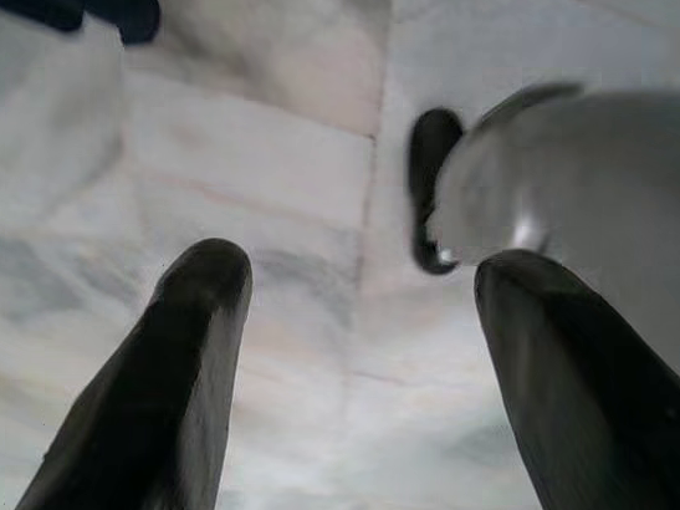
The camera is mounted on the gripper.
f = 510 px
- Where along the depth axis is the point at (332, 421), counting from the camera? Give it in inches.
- 26.2 inches
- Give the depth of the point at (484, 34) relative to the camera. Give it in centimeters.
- 53.7 centimeters
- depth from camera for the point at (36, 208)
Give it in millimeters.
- 624 millimeters
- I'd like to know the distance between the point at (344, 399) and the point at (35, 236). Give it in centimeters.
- 44.8 centimeters
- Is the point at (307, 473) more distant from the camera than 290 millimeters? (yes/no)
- yes
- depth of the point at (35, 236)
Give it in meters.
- 0.634 meters
